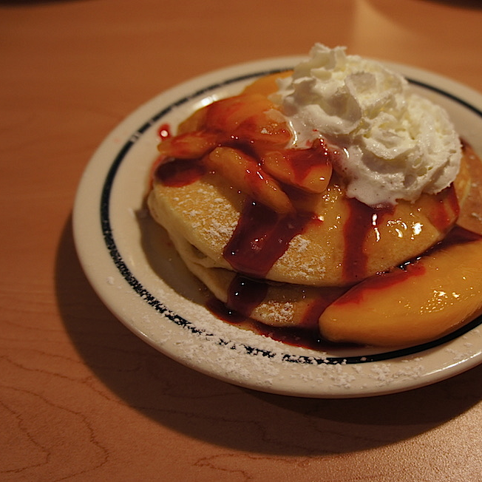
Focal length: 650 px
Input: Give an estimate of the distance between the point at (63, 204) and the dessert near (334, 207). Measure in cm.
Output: 17.0 centimeters
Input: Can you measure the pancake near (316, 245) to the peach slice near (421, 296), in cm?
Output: 4.9 centimeters
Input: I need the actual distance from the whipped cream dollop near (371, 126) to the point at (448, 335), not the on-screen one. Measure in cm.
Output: 9.9 centimeters
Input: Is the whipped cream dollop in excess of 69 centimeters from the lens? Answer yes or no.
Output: no
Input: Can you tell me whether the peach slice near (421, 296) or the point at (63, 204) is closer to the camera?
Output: the peach slice near (421, 296)
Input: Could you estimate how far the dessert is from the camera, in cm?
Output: 28.6 centimeters
